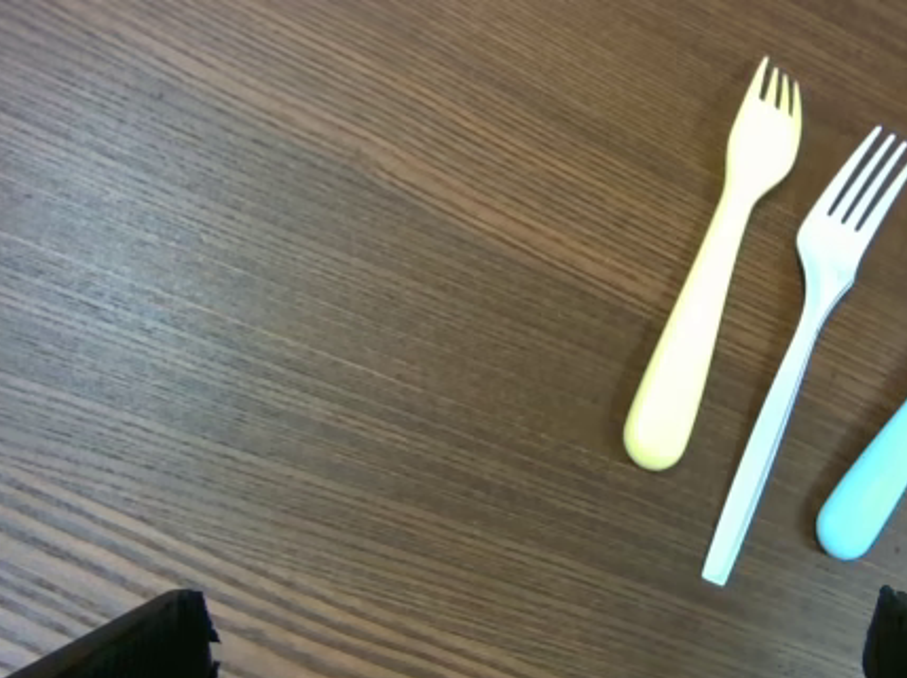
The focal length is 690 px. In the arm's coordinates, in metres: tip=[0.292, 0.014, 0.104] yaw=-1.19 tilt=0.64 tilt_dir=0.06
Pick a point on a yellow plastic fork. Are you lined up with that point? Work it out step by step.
Yellow plastic fork: at (764, 138)
Where the gripper would land if lowered vertically: (450, 547)
Offset right in the picture ≈ 0.108 m
Offset up in the picture ≈ 0.143 m
Picture right, in the arm's axes = (cos(yaw), sin(yaw)) = (cos(-1.19), sin(-1.19)) = (0.372, -0.928)
Picture up, in the arm's axes = (-sin(yaw), cos(yaw)) = (0.928, 0.372)
Move = offset right × picture right + offset up × picture up = 0.108 × (0.372, -0.928) + 0.143 × (0.928, 0.372) = (0.173, -0.047) m
New position = tip + move = (0.292, 0.014) + (0.173, -0.047) = (0.465, -0.033) m
Length of the move = √(0.173² + (-0.047)²) = 0.179 m
Lined up (within 0.02 m)? 0.179 ≥ 0.02, so no
